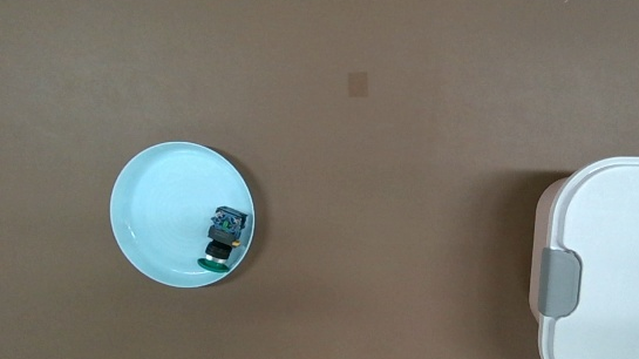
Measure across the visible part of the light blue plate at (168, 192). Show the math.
Physical size ≈ 18.4 cm
Edge pixels: (182, 142), (182, 286)
Apparent size = 286 - 142 = 144 px
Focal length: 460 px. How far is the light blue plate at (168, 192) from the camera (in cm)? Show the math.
Distance from the camera = focal length × physical size / apparent size = 460 × 18.4 / 144 = 58.8 cm
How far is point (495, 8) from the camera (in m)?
0.54
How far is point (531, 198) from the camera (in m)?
0.57
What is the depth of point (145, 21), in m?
0.56
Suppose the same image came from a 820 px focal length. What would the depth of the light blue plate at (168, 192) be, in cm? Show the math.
Distance from the camera = focal length × physical size / apparent size = 820 × 18.4 / 144 = 104.8 cm
